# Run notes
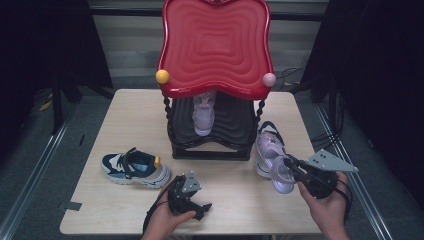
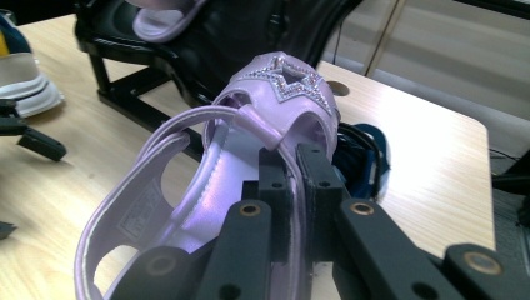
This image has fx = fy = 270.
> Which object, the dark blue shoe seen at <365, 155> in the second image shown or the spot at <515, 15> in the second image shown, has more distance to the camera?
spot at <515, 15> in the second image shown
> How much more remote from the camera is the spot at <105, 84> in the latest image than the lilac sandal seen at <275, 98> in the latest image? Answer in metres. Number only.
0.251
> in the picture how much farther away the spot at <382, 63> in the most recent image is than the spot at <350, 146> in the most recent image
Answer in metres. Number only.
1.261
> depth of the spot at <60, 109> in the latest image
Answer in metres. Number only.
0.355
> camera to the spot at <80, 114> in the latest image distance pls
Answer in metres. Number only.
0.353
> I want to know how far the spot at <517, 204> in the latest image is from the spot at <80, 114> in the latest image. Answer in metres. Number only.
1.657
